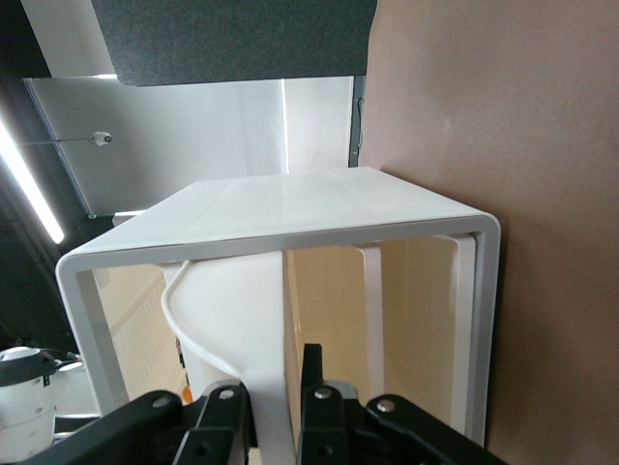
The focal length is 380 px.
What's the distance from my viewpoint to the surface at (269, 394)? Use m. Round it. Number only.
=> 0.13
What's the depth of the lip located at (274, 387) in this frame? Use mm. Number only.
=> 130
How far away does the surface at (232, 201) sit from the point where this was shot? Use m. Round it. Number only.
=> 0.38
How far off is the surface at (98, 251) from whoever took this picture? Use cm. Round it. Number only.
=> 24
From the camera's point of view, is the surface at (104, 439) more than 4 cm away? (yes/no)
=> Yes
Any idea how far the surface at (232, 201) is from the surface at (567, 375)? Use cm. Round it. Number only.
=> 30
